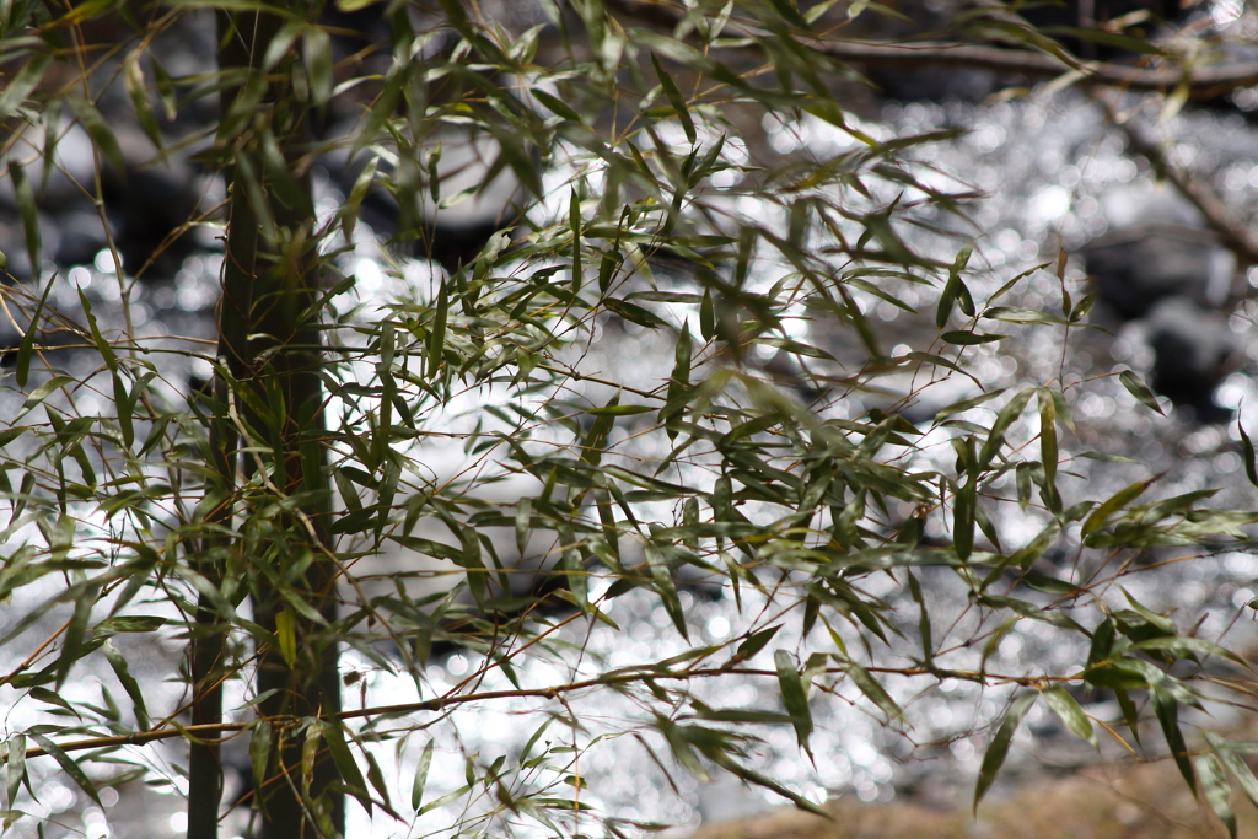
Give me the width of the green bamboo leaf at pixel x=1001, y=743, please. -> ~0.5 in.
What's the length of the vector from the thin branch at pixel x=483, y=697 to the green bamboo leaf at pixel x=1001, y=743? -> ~14.3 in.
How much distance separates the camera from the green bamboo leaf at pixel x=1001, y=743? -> ~33.4 in.
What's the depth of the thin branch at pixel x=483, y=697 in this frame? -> ~36.3 in.
